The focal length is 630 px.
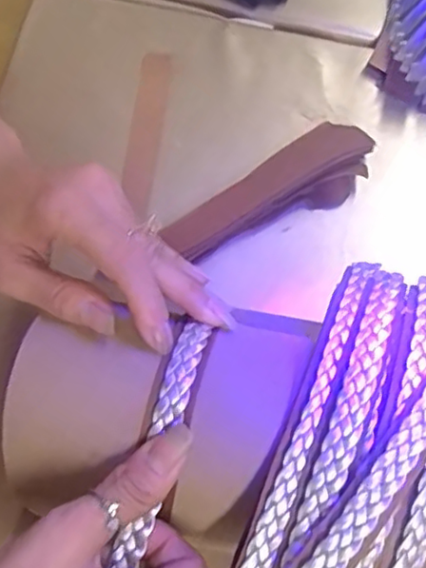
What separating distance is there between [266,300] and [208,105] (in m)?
0.145

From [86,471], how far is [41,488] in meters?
0.025

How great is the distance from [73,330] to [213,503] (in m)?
0.100

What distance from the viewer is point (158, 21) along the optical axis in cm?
46.3

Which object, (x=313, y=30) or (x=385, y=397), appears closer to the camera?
(x=385, y=397)

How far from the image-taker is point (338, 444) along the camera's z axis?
249 mm

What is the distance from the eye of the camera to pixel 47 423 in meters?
0.276

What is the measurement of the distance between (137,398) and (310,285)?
161 mm

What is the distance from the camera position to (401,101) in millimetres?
435

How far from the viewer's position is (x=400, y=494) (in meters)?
0.238

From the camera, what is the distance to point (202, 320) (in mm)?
296

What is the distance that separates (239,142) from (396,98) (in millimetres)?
117

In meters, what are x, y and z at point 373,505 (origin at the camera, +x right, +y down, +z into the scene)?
(0.062, 0.085, 0.238)

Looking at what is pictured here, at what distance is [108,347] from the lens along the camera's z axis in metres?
0.280

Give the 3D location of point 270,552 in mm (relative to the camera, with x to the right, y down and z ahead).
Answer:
(24, 107, 253)

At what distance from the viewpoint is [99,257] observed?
268mm

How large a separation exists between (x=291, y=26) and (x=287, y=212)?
153mm

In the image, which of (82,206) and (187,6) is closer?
(82,206)

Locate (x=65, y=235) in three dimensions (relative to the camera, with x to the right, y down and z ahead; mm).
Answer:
(-61, -20, 270)

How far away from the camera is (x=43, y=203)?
0.880 ft
